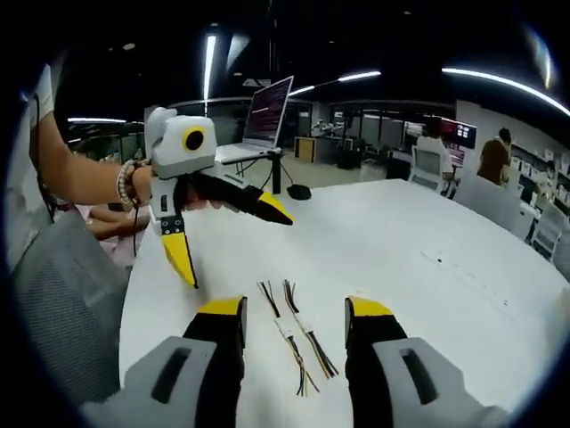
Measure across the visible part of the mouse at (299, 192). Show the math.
Real size ≈ 8.3 cm
Opposite edges: (286, 190), (311, 194)
Apparent size = √((311 − 286)² + (194 − 190)²) = 25 px
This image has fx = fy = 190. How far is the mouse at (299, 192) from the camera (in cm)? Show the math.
Depth = focal length × real size / apparent size = 190 × 8.3 / 25 = 63.1 cm
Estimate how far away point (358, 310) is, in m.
0.089
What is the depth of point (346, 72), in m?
3.789
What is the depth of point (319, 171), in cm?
400.5
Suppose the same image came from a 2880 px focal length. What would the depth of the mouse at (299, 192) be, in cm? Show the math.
Depth = focal length × real size / apparent size = 2880 × 8.3 / 25 = 956.2 cm
